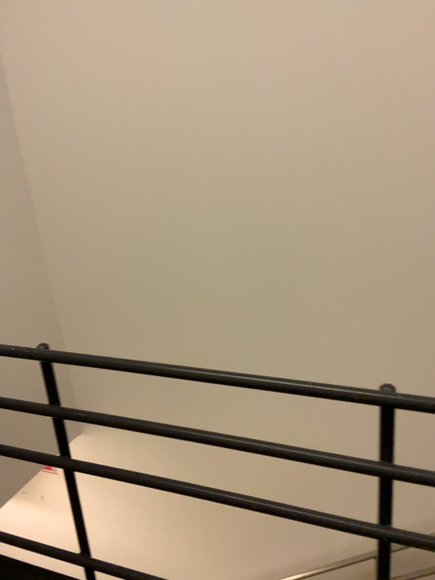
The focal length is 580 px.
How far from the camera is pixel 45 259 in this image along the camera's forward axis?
3087 mm

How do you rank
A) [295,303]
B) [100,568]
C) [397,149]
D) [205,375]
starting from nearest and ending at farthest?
1. [205,375]
2. [100,568]
3. [397,149]
4. [295,303]

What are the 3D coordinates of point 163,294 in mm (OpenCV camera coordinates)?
(-268, 26, 2902)

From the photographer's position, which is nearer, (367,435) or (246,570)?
(367,435)

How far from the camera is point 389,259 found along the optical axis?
238cm

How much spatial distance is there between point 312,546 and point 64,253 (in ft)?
6.69

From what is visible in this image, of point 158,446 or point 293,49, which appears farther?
point 158,446

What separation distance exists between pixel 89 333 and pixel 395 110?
1.92m

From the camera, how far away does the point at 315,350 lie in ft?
8.74

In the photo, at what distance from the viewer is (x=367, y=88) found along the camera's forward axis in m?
2.18

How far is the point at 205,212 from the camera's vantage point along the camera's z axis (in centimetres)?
265

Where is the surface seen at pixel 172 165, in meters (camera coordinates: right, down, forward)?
(-0.20, -0.56, 2.63)

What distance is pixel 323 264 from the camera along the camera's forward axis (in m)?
2.50

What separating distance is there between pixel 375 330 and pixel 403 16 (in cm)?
122

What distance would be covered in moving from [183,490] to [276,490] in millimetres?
1616

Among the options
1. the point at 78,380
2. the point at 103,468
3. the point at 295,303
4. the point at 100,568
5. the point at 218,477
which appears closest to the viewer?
the point at 103,468

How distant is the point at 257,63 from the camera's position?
2.32 m

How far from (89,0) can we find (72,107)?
0.46 metres

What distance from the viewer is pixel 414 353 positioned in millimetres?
2480

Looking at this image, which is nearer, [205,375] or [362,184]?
[205,375]

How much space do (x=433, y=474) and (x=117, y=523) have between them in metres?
2.91

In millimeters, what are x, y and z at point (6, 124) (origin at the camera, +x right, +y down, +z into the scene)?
(-1014, -797, 2810)

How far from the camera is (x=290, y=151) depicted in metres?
2.39
